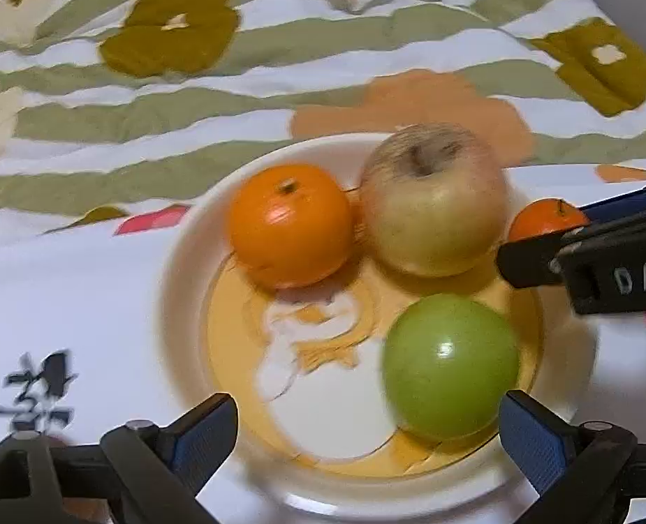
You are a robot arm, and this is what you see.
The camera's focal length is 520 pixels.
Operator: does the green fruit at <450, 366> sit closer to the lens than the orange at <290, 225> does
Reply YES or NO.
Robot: YES
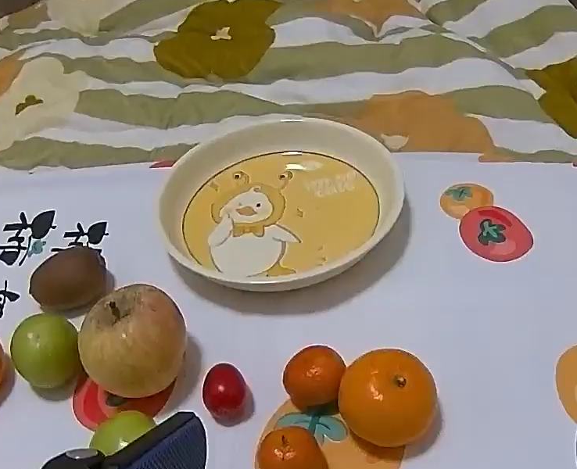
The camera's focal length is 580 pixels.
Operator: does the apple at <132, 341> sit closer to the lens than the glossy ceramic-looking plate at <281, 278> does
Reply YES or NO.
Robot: YES
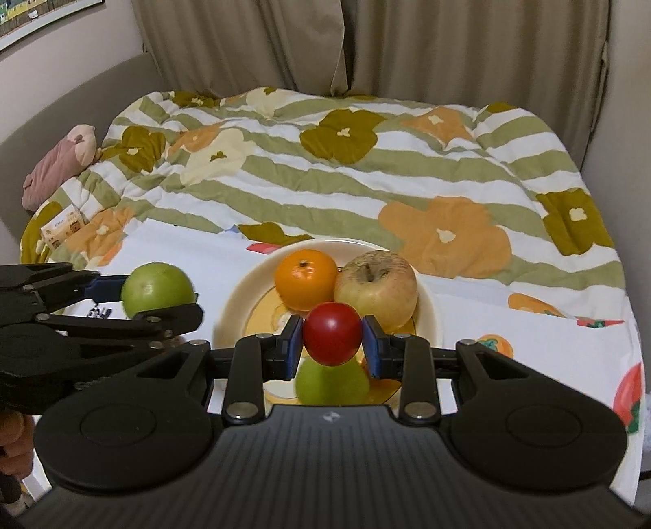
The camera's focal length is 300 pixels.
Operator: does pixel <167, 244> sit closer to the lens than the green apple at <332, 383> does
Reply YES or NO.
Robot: NO
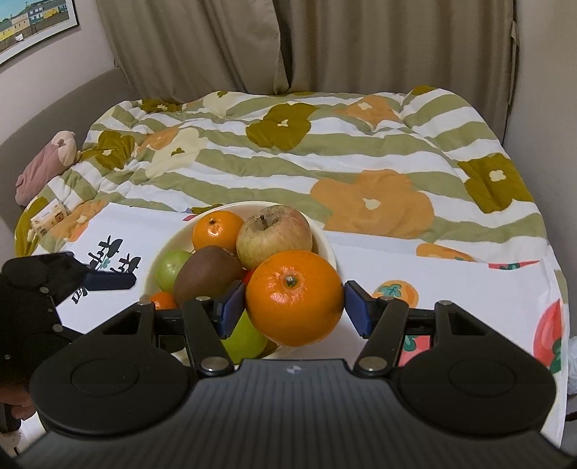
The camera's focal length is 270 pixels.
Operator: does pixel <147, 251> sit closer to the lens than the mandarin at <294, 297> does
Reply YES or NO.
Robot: NO
